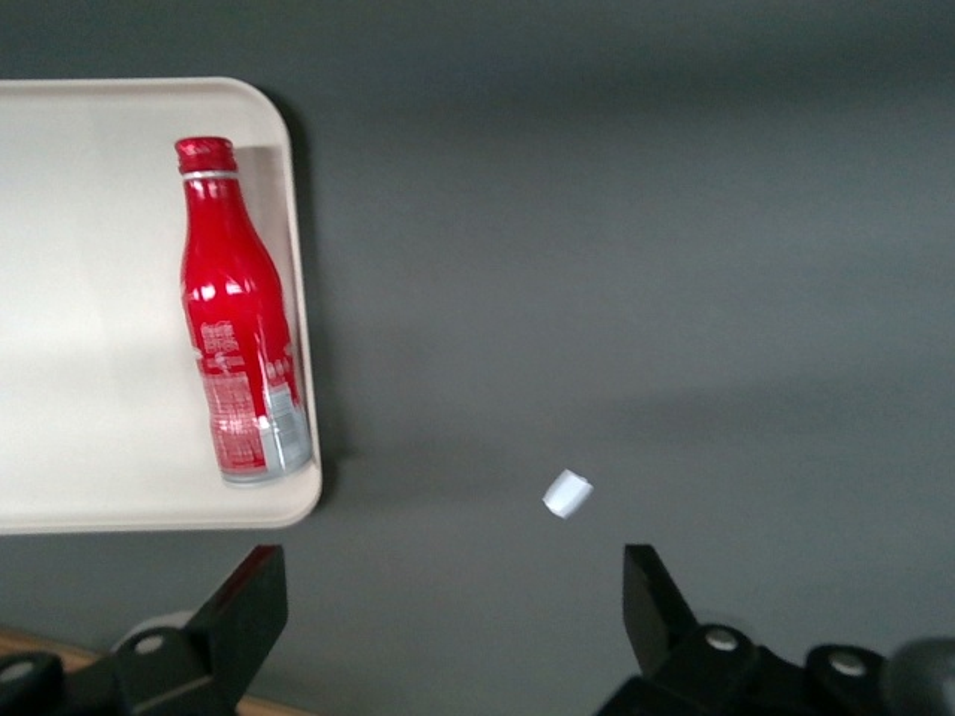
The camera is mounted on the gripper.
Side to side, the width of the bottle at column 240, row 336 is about 5 cm.
